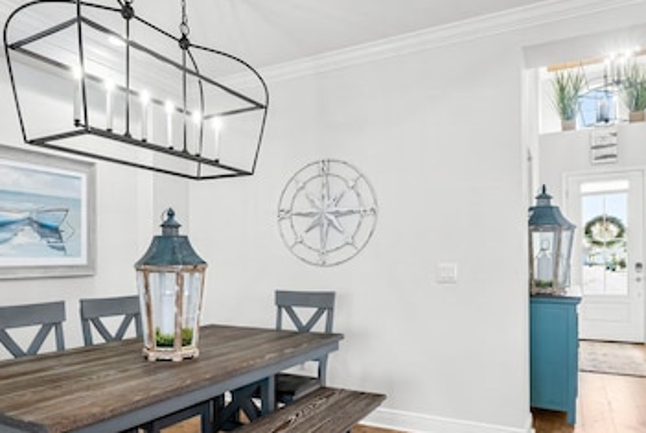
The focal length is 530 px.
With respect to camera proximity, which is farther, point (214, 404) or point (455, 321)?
point (455, 321)

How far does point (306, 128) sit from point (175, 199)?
1320 millimetres

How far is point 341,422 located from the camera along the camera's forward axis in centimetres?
244

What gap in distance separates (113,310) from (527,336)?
261cm

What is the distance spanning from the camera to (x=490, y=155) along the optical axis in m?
3.70

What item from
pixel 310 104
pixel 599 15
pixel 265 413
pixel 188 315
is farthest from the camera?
pixel 310 104

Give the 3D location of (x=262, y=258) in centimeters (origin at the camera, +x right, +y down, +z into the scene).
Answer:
(-52, 36, 433)

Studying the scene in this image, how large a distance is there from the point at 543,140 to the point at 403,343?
17.2ft

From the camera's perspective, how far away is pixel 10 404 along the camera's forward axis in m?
1.48

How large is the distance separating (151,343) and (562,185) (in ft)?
22.8

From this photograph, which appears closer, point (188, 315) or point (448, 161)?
point (188, 315)

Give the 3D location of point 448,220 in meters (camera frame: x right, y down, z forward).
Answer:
(0.81, 0.04, 3.78)

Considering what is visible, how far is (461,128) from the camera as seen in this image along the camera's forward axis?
379 centimetres

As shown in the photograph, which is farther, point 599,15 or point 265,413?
point 599,15

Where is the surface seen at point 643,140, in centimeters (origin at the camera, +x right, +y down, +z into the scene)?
(397, -90, 765)

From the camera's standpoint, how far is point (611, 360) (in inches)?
249

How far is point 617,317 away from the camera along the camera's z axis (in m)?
7.61

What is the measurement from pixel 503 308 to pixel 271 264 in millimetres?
1726

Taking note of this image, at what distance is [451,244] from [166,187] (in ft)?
7.73

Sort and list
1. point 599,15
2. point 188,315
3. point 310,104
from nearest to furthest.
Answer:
point 188,315 < point 599,15 < point 310,104

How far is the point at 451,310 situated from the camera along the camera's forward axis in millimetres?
3707

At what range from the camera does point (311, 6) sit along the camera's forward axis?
11.2 ft

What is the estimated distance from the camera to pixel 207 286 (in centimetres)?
454
